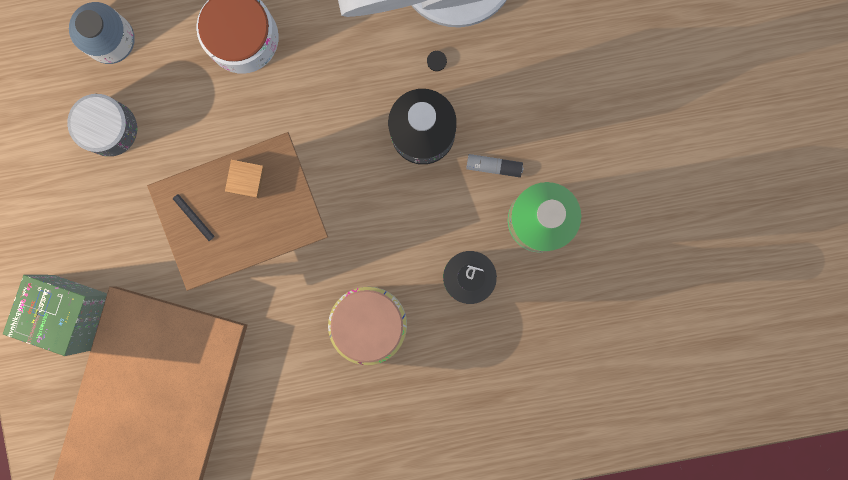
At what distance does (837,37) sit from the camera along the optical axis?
2965mm

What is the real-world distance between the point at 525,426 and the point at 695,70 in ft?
1.525

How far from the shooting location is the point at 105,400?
2899mm

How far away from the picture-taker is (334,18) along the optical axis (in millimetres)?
2967

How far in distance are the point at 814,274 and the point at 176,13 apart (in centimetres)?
81.3

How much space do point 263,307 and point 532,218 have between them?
0.398m

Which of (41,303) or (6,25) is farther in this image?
(6,25)

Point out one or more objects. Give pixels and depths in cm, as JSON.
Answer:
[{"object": "can", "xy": [102, 125], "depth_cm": 284.4}]

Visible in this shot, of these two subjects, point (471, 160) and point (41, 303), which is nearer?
point (41, 303)

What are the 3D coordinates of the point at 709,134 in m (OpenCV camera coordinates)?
(0.337, -0.124, 2.964)

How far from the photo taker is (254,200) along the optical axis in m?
2.819

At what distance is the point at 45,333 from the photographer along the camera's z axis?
273.9 cm

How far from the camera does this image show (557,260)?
2.962 m

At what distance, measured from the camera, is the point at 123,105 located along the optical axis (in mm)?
2912

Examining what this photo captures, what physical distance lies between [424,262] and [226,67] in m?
0.327

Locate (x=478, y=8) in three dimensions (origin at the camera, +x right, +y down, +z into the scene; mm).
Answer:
(64, -270, 2932)

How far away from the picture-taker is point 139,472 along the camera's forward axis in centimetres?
289.8
